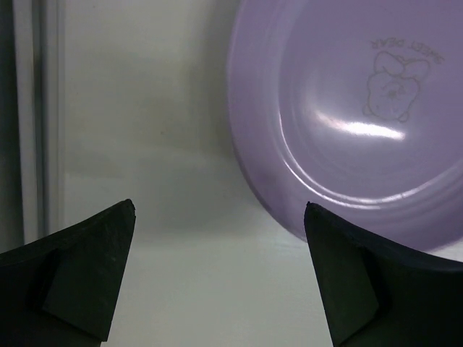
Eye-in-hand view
In order to align with the lavender plate seen at x=346, y=88, should the arm translate left or right?
right
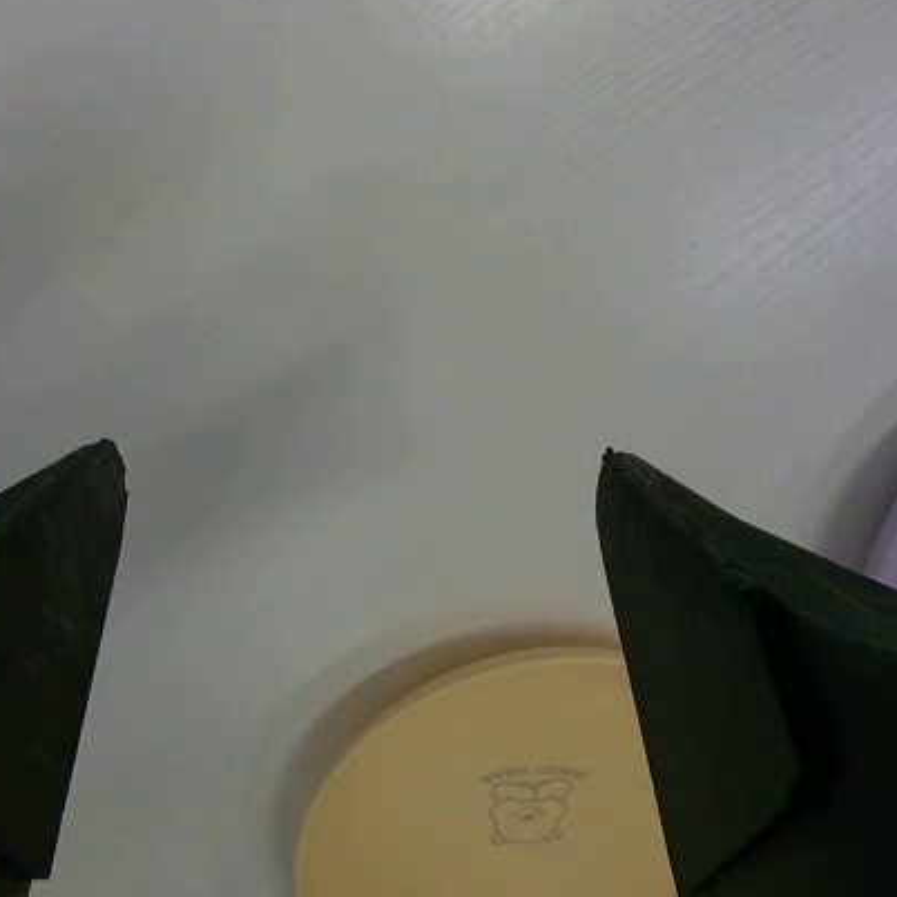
In order to align with the pale yellow-orange plate seen at x=500, y=784, should the arm translate left or right?
right
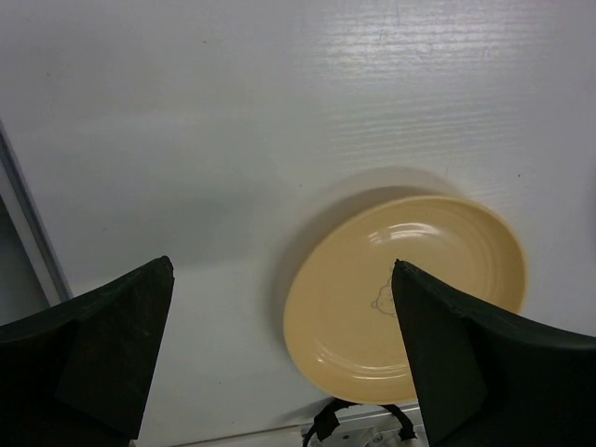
In order to align with the pale yellow-orange plate seen at x=345, y=342, should the arm translate left or right?
right
